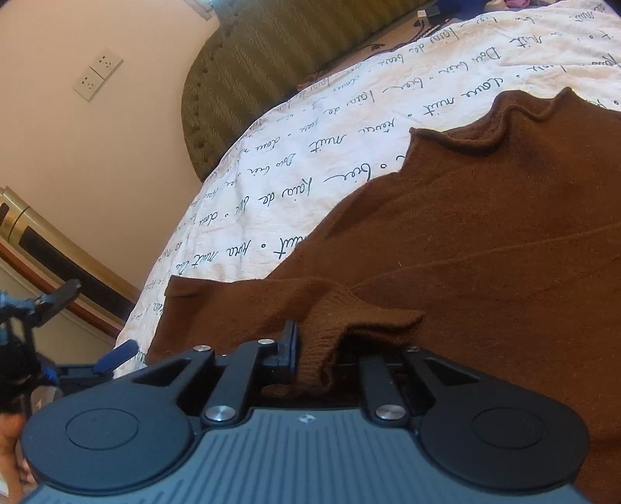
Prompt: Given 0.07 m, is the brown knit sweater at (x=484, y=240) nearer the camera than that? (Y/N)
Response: N

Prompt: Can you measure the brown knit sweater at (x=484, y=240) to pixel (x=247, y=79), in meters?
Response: 0.857

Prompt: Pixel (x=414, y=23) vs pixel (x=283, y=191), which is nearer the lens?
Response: pixel (x=283, y=191)

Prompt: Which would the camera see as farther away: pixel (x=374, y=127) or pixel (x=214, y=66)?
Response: pixel (x=214, y=66)

